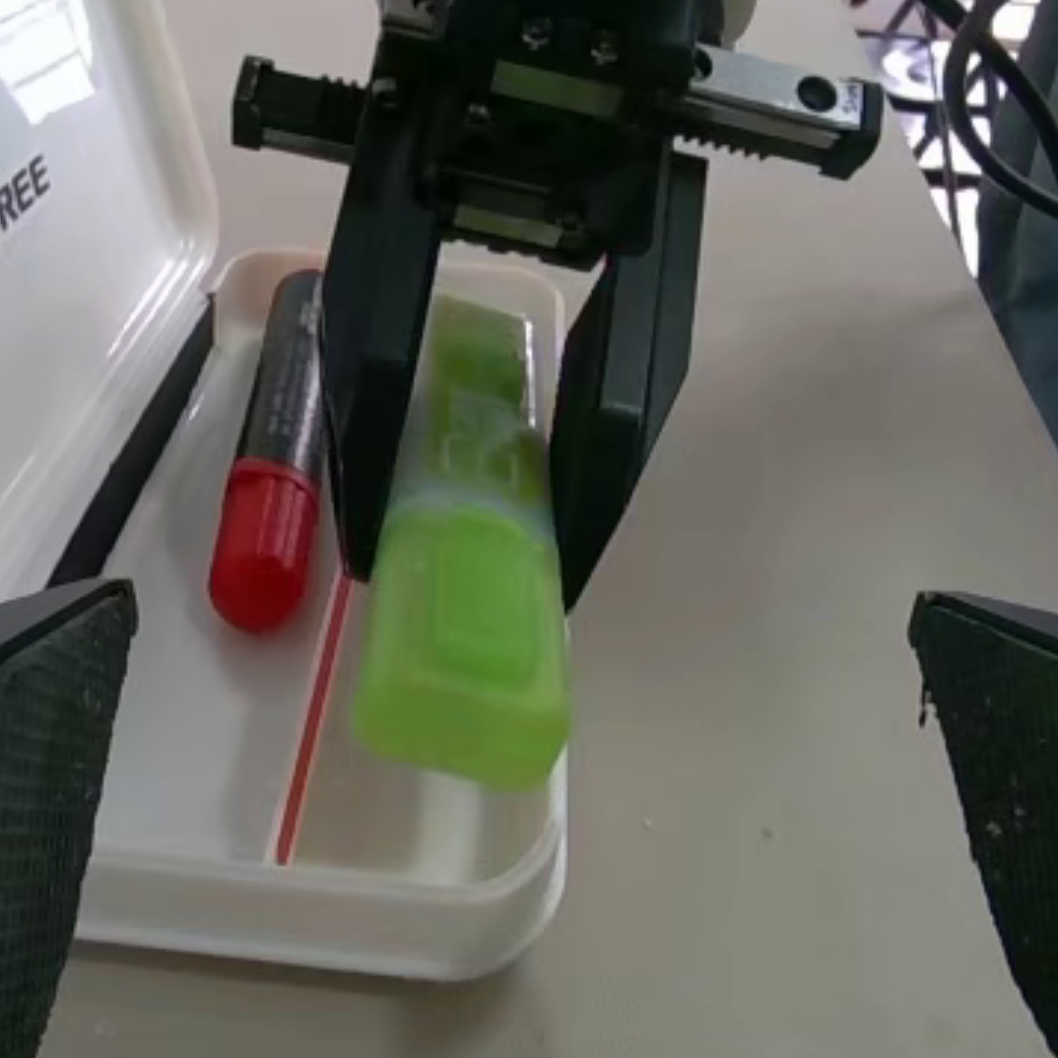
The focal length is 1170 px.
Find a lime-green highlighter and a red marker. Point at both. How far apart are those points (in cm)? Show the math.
Lime-green highlighter: at (465, 639), depth: about 13.9 cm
Red marker: at (267, 518), depth: about 21.1 cm
Gap across the image: about 3.8 cm
Depth gap = 21.1 - 13.9 = 7.2 cm
Distance = sqrt(gap across the image^2 + depth gap^2) = sqrt(3.8^2 + 7.2^2) = 8.1 cm
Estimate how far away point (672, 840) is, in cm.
17.8
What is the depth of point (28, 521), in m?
0.208
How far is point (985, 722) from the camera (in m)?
0.090
